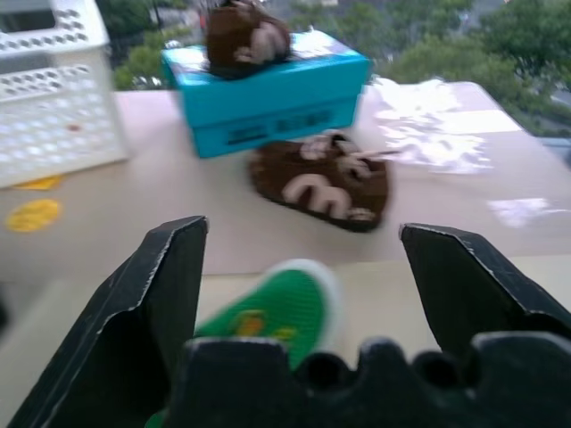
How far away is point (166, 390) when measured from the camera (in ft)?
0.224

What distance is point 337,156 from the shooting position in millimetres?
338

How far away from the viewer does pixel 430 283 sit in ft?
0.285

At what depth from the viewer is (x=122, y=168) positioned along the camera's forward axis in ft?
1.241

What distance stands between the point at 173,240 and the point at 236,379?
0.114ft

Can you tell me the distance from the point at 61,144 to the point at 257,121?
0.193 metres

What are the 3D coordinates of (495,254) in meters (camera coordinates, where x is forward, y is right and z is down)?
(0.069, 0.043, 0.008)

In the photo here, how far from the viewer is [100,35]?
31.8 centimetres

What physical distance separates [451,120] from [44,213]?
456mm

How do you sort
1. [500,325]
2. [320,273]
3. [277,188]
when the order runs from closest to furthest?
[500,325] < [320,273] < [277,188]

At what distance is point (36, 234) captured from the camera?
302mm

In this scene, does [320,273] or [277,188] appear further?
[277,188]

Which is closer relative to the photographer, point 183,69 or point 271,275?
point 271,275

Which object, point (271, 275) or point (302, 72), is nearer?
point (271, 275)

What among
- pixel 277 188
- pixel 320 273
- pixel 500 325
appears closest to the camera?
pixel 500 325

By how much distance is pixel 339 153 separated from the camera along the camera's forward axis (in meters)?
0.342

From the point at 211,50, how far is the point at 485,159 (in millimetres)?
302

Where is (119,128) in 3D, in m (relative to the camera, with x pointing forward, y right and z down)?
(0.359, -0.165, -0.087)

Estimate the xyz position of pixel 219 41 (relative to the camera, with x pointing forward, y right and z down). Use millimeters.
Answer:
(320, -56, -157)

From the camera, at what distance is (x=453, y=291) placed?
0.249ft

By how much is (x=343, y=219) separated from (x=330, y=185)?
0.038 metres

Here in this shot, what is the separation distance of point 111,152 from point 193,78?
0.392 feet

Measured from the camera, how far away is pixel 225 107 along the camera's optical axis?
0.339 meters
